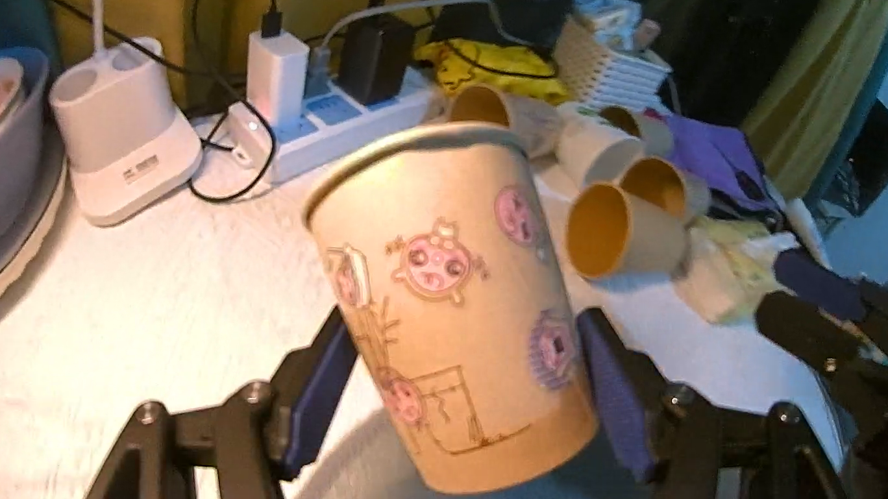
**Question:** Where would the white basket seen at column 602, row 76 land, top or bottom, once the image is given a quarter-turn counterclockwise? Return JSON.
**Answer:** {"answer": "top"}

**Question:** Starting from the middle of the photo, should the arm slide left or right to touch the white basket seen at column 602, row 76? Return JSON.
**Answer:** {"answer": "right"}

